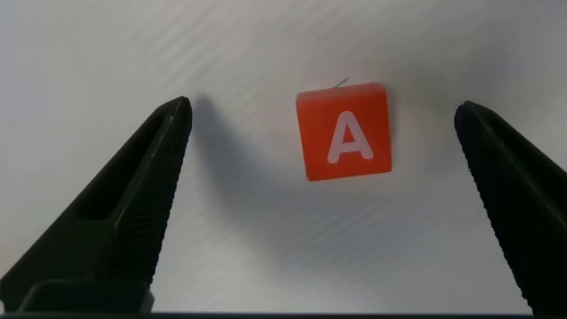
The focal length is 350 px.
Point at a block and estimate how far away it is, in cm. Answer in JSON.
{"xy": [346, 134], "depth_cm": 11.8}
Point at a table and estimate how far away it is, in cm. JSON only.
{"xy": [82, 16], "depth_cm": 12.4}
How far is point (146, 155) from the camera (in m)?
0.09
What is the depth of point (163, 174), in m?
0.10
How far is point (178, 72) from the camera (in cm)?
12.9
